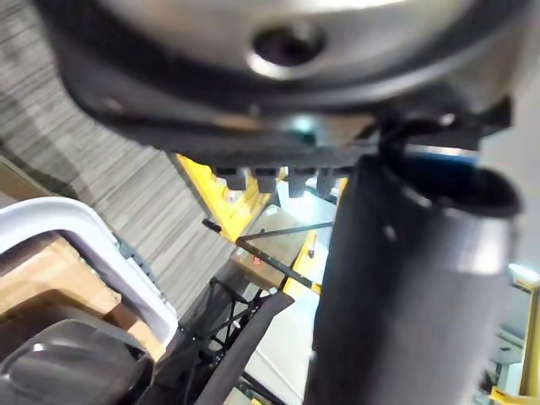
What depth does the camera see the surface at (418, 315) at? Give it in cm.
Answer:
4.6
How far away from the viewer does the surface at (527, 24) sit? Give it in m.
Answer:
0.039
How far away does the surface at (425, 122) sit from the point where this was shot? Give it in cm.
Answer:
4.9
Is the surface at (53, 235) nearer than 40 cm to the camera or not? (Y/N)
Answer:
Y
